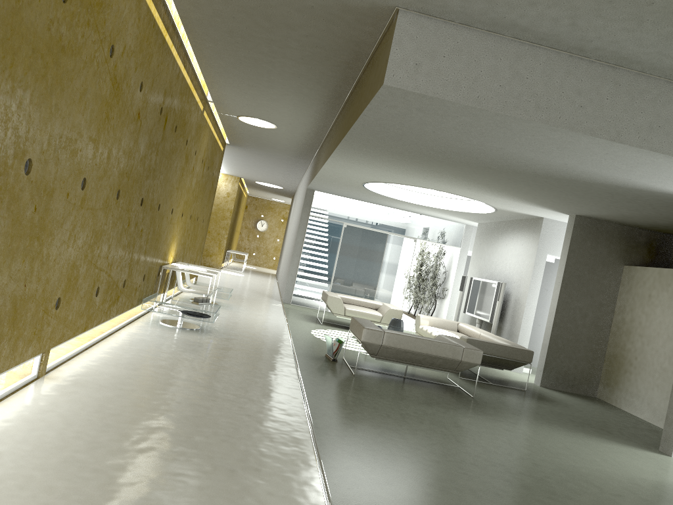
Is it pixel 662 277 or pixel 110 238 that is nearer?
pixel 110 238

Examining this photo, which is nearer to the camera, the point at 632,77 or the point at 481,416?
the point at 632,77

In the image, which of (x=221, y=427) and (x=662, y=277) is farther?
(x=662, y=277)

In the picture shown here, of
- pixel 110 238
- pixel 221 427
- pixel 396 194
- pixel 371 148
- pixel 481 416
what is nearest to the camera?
pixel 221 427

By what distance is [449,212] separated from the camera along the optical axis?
1218 cm

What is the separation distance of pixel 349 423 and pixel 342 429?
0.20 metres

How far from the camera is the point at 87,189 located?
4407 mm

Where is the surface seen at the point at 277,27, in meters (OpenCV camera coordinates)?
(-0.56, -2.11, 5.47)

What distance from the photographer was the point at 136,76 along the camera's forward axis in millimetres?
5062

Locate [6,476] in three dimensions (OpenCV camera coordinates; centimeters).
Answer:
(-153, 104, 271)

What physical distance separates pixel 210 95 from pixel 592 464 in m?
7.03

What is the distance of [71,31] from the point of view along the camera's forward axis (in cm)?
349

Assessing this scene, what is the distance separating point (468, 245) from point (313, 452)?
10725mm

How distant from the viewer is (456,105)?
4.69 m

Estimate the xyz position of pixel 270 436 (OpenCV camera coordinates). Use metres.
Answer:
(-0.46, 1.27, 4.03)

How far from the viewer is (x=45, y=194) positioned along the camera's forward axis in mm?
3623

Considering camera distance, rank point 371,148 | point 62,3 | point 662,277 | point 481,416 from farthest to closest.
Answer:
1. point 662,277
2. point 371,148
3. point 481,416
4. point 62,3

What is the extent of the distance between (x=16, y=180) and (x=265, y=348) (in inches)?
177

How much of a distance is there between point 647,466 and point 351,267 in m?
8.74

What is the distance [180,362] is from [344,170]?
485 centimetres

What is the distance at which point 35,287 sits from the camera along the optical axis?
378 centimetres

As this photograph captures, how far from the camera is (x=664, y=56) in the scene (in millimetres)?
4397

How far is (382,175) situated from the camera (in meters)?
9.19
